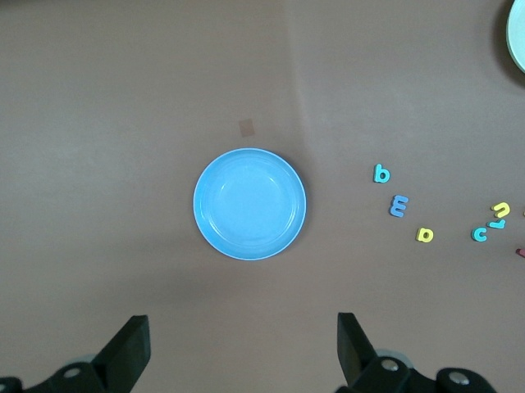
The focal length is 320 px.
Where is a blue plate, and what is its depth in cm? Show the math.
Pixel: (248, 196)
Edge pixels: (194, 204), (305, 204)
Apparent size = 305 - 194 = 111 px
Physical size ≈ 19.7 cm
Distance from the camera = focal length * physical size / apparent size = 320 * 19.7 / 111 = 56.8 cm
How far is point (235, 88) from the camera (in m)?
0.56
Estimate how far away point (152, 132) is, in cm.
57.5
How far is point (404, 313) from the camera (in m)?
0.58
